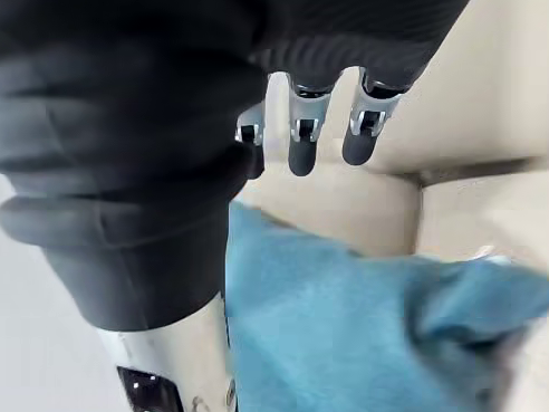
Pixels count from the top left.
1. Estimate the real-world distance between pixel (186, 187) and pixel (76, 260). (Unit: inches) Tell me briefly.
Around 1 inch.
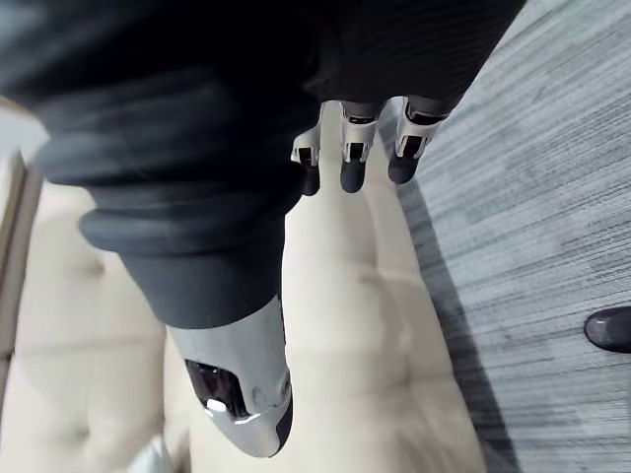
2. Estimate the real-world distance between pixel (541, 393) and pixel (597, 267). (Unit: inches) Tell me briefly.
Around 9 inches.
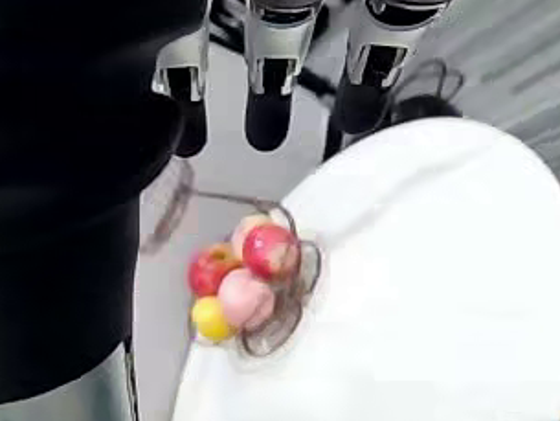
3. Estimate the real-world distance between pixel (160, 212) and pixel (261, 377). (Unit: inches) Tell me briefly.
Around 20 inches.
